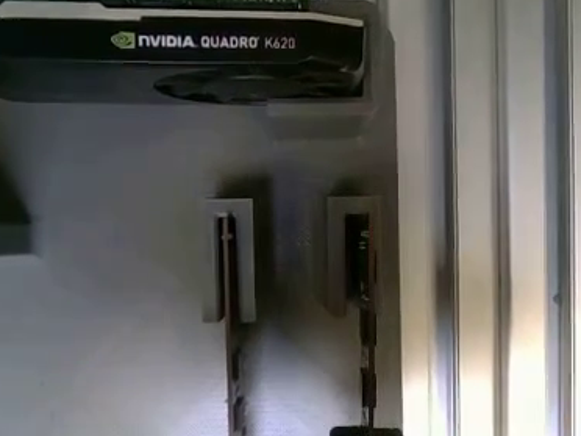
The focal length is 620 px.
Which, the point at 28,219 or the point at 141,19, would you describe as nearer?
the point at 141,19

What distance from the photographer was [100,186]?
198 mm

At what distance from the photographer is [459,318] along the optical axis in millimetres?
201

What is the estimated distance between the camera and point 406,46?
0.202 m

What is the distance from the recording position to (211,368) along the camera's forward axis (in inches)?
7.76

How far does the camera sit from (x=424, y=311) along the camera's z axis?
7.89 inches

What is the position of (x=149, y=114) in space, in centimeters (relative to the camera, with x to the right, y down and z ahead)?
(-4.4, -3.2, 19.8)

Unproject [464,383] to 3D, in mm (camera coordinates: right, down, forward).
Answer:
(58, 55, 200)

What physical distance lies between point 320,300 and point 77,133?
0.305 ft

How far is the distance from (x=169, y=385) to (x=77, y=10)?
11.8 centimetres

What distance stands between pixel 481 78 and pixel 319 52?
0.091 metres

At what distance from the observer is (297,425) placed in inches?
7.75

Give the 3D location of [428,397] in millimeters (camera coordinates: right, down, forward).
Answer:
(46, 60, 200)

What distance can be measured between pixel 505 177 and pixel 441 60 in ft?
0.144

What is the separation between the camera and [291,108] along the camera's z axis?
0.579 ft

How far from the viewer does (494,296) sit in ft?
0.659

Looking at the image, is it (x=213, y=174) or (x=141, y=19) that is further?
(x=213, y=174)

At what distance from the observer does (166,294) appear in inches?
7.77

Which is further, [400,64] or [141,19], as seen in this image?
[400,64]

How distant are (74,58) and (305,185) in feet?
0.287

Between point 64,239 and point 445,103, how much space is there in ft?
0.425
